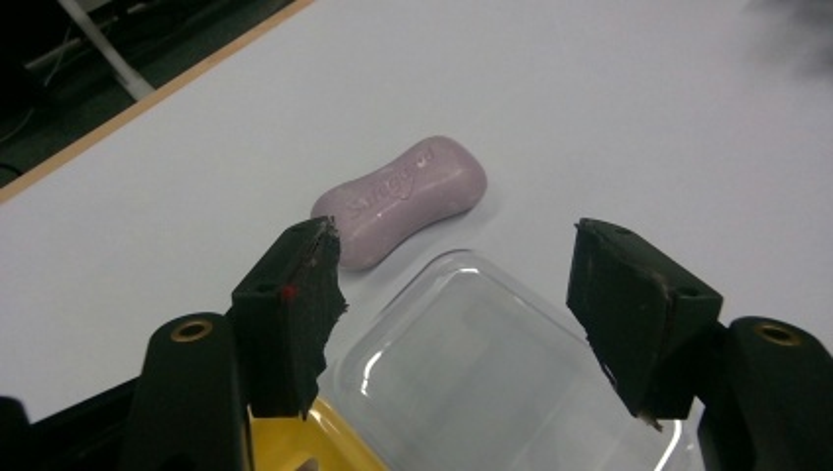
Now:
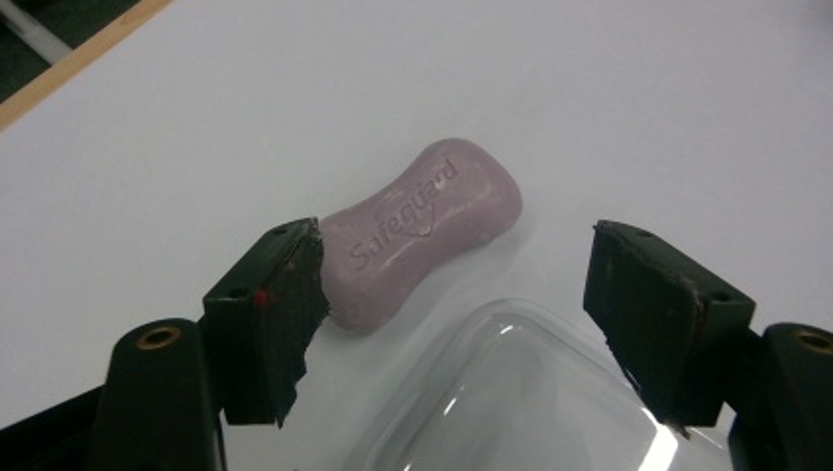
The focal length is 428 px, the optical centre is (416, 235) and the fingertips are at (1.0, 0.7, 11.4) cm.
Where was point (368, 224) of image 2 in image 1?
[364, 189]
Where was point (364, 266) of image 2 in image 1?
[357, 217]
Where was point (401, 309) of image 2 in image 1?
[384, 252]
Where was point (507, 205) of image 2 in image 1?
[473, 183]
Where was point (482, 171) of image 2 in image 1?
[455, 158]
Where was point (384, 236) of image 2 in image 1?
[374, 197]
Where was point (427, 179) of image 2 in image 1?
[412, 160]
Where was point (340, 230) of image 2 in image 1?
[343, 192]
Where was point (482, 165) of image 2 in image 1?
[456, 154]
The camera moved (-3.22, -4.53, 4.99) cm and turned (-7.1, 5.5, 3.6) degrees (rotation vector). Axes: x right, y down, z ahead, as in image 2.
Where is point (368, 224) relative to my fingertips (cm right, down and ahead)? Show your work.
Match in image 1: (364, 189)
Lens distortion: small
With the camera's turn undone = (364, 189) rotated by (7.1, -5.5, -3.6) degrees = (315, 138)
Disparity in y = 138 − 224 = -86 px
Pixels from centre = 138 − 235 = -97 px
Depth = (focal length × move down − pixels from centre × move ahead) ÷ disparity = (428 × (-4.53) − (-97) × 4.99) ÷ (-86) = (-1938.84 − (-484.03)) ÷ (-86) = -1454.81 ÷ (-86) = 16.9 cm
Right of the camera = (x − centre x) × depth ÷ focal length = (368 − 416) × 16.9 ÷ 428 = -1.9 cm
Down from the camera = (y − centre y) × depth ÷ focal length = (224 − 235) × 16.9 ÷ 428 = -0.4 cm
From the fingertips = (right, down, depth) − fingertips = (-1.9, -0.4, 16.9) − (1.0, 0.7, 11.4) = (-2.9, -1.1, 5.5) cm
Would the fingertips close on that exact spot? no
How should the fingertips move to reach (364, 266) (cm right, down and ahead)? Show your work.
Match in image 1: (357, 217)
Lens distortion: small
With the camera's turn undone = (357, 217) rotated by (7.1, -5.5, -3.6) degrees = (311, 168)
Disparity in y = 168 − 266 = -98 px
Pixels from centre = 168 − 235 = -67 px
Depth = (focal length × move down − pixels from centre × move ahead) ÷ disparity = (428 × (-4.53) − (-67) × 4.99) ÷ (-98) = (-1938.84 − (-334.33)) ÷ (-98) = -1604.51 ÷ (-98) = 16.4 cm
Right of the camera = (x − centre x) × depth ÷ focal length = (364 − 416) × 16.4 ÷ 428 = -2.0 cm
Down from the camera = (y − centre y) × depth ÷ focal length = (266 − 235) × 16.4 ÷ 428 = 1.2 cm
From the fingertips = (right, down, depth) − fingertips = (-2.0, 1.2, 16.4) − (1.0, 0.7, 11.4) = (-3.0, 0.5, 5.0) cm
Would the fingertips close on that exact spot? no
